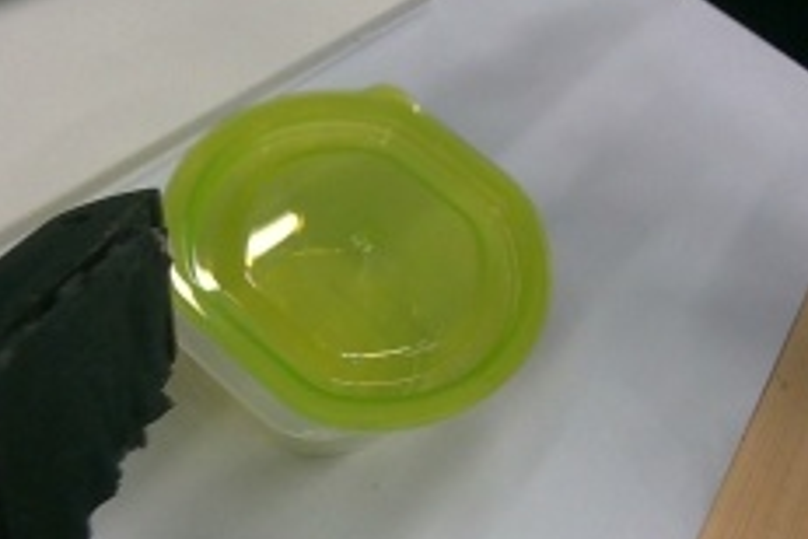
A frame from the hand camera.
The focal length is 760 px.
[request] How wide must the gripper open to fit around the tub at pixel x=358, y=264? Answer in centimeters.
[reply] 10 centimeters
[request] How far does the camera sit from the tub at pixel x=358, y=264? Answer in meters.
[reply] 0.21 meters
